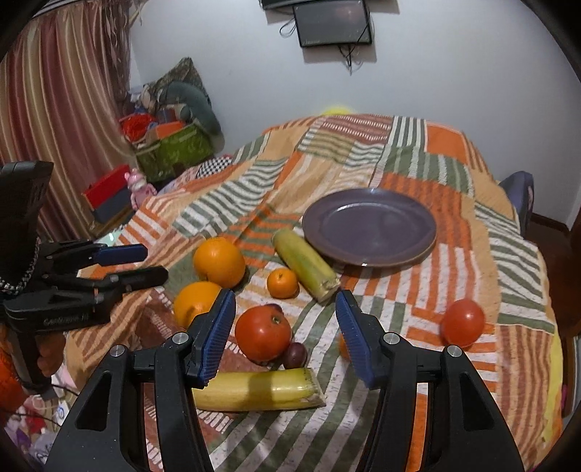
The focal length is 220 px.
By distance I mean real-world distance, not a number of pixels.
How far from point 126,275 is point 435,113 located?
143.3cm

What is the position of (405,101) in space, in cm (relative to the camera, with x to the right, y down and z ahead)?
(67.2, -77.3, 93.4)

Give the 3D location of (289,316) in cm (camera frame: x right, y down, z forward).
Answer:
(0.5, 7.8, 22.2)

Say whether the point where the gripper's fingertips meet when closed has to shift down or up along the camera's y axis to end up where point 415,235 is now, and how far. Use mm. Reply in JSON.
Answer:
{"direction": "up", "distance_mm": 44}

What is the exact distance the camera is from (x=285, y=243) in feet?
0.890

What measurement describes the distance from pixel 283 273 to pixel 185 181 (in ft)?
3.141

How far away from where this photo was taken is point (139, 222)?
0.376m

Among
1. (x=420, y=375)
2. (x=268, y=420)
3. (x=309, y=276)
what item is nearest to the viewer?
(x=420, y=375)

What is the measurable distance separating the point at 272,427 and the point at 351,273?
18.8cm

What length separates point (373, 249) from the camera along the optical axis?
0.848 ft

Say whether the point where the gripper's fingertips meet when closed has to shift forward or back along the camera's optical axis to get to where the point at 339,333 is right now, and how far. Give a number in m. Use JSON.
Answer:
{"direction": "forward", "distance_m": 0.066}

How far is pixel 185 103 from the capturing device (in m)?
1.250

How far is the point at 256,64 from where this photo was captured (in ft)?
3.550

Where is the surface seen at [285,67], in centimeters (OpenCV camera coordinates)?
(1.3, -103.6, 104.8)

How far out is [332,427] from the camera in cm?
12.3

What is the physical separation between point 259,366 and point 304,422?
67 mm

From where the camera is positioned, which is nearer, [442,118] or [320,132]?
[320,132]

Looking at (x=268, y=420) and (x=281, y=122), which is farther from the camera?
(x=281, y=122)

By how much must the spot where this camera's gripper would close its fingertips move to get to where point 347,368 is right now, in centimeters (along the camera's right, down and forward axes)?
(5.2, 7.0, 3.2)

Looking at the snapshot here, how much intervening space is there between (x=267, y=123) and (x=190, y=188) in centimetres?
112.4

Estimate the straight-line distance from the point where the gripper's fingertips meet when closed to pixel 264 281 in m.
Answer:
0.143

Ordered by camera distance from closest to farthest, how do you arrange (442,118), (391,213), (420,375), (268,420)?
(420,375), (268,420), (391,213), (442,118)

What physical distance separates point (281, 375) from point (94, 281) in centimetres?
15.1

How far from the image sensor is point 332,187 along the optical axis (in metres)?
0.416

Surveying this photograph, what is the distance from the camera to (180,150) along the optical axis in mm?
1326

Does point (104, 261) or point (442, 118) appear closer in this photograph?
point (104, 261)

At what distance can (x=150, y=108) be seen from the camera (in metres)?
1.263
